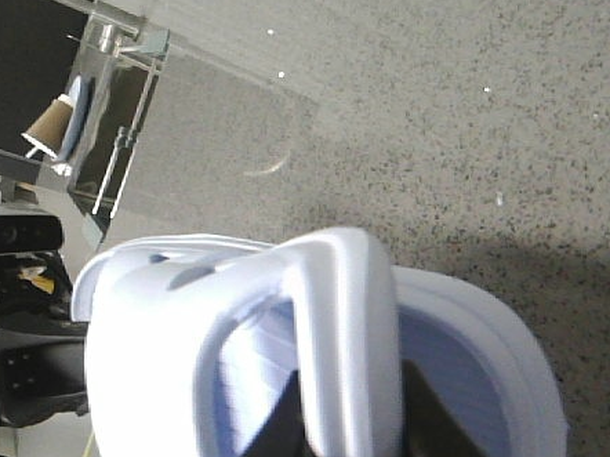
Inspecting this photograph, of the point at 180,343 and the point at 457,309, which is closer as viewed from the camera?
the point at 180,343

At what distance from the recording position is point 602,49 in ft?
1.001

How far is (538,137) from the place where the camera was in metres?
0.324

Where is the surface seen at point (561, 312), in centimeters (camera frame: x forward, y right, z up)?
(28.3, 10.8, -3.6)

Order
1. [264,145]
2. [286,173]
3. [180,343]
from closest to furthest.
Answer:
[180,343], [286,173], [264,145]

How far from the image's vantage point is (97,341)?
19.6 centimetres

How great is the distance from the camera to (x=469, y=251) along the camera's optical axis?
34.2 cm

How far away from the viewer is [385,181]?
431mm

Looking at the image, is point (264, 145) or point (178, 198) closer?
point (264, 145)

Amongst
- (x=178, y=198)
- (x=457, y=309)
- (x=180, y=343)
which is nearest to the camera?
(x=180, y=343)

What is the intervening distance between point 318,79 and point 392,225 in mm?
203

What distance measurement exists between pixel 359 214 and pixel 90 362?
270 mm

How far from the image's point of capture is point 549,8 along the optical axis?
34.4 centimetres

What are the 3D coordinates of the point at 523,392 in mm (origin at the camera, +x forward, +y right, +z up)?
(165, 54, -40)

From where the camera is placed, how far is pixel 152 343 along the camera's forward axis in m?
0.160

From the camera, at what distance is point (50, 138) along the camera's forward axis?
1633mm

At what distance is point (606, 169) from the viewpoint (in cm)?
28.4

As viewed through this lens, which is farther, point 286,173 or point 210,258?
point 286,173

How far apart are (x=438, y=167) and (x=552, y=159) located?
8.5cm

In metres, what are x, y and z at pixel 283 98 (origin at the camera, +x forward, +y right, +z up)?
(0.619, -0.019, 0.118)

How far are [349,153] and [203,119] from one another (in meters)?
0.369

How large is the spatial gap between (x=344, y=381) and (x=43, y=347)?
299 millimetres

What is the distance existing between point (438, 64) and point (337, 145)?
0.110 metres
